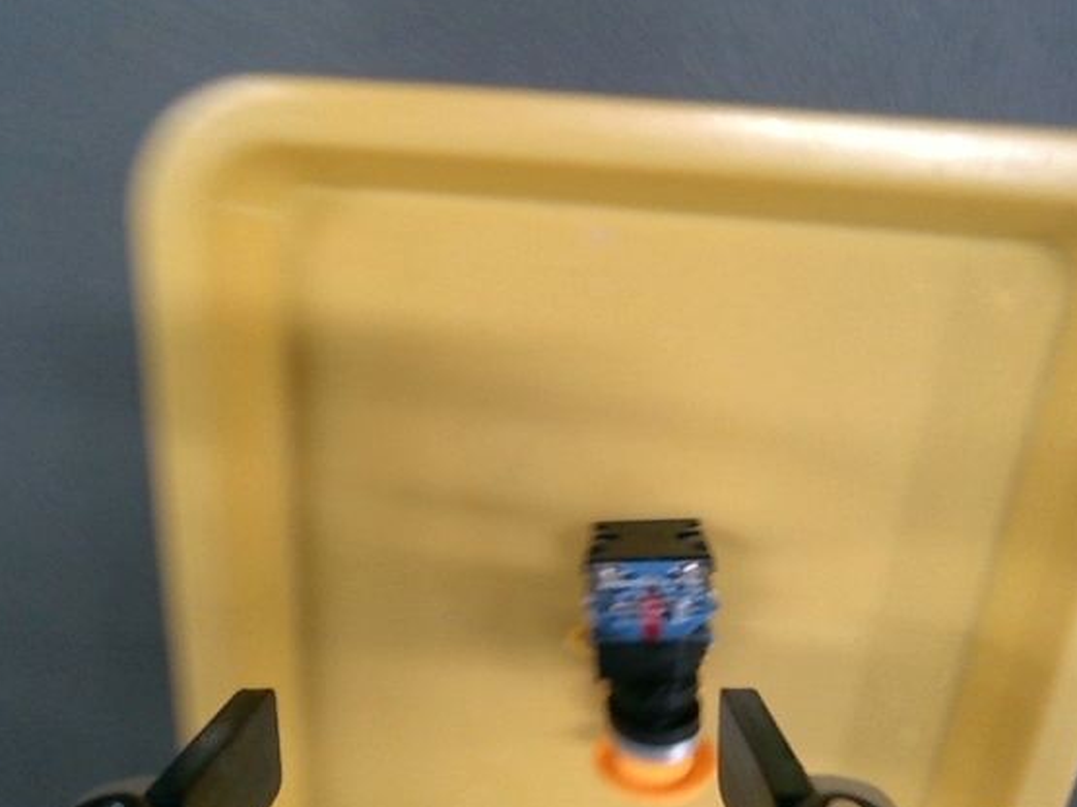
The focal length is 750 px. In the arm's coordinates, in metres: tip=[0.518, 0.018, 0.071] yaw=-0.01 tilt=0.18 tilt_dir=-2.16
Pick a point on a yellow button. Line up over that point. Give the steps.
Yellow button: pixel (647, 633)
Going straight down, the gripper lands at: (521, 575)
Gap right in the picture ~ 0.038 m
Gap up in the picture ~ -0.003 m
Picture right, in the arm's axes = (cos(yaw), sin(yaw)) = (cos(-0.01), sin(-0.01)) = (1.000, -0.010)
Picture up, in the arm's axes = (-sin(yaw), cos(yaw)) = (0.010, 1.000)
Move = gap right * picture right + gap up * picture up = 0.038 * (1.000, -0.010) + (-0.003) * (0.010, 1.000) = (0.038, -0.003) m
Goal = tip + move = (0.518, 0.018) + (0.038, -0.003) = (0.556, 0.015) m
Distance to move = sqrt(0.038**2 + (-0.003)**2) = 0.038 m
Lined up before moving (within 0.02 m)? 0.038 >= 0.02, so no
